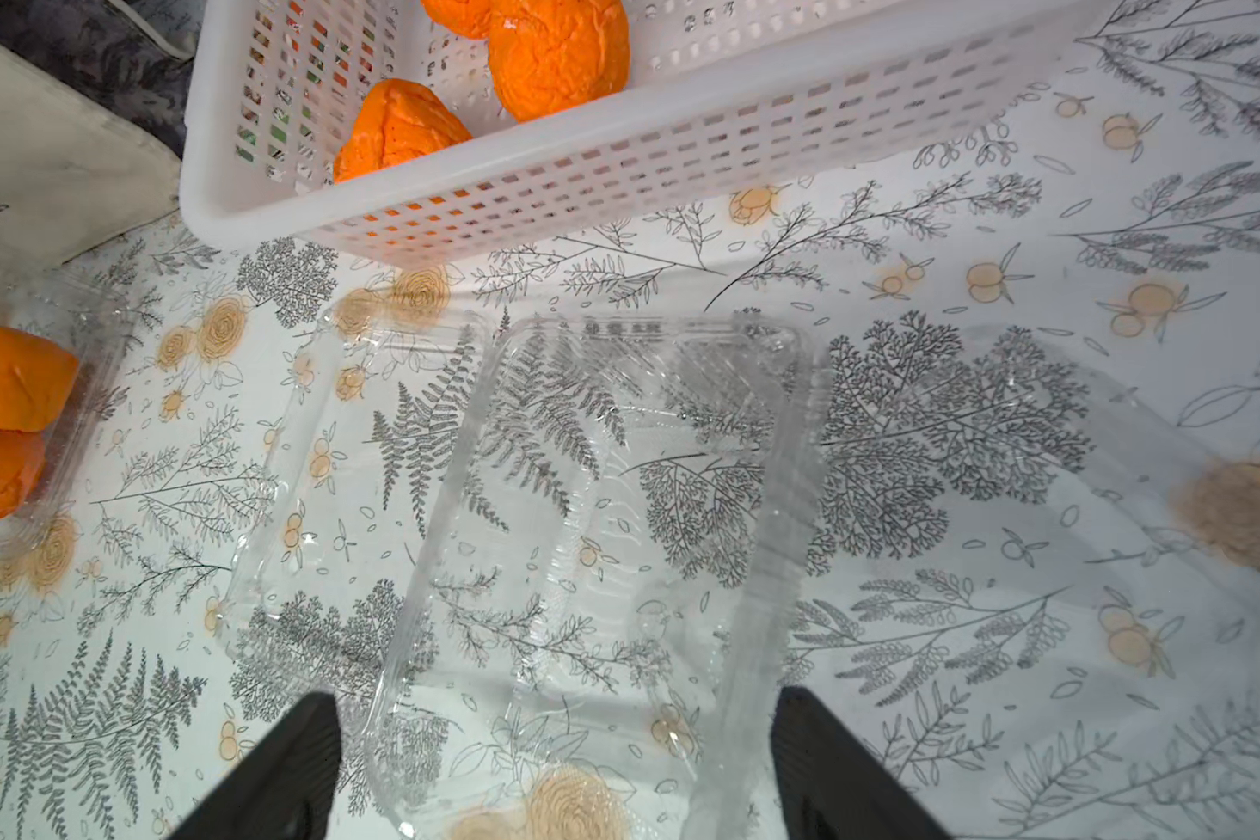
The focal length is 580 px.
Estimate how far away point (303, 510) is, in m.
0.306
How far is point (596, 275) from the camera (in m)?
0.280
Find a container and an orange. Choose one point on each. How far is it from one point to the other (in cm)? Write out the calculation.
Container: at (582, 659), depth ≈ 23.4 cm
Orange: at (560, 53), depth ≈ 24.9 cm
Gap in the image plane ≈ 23.7 cm
Depth gap = 24.9 − 23.4 = 1.5 cm
Total distance = √(gap in the image plane² + depth gap²) = √(23.7² + 1.5²) = 23.7 cm
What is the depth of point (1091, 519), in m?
0.188
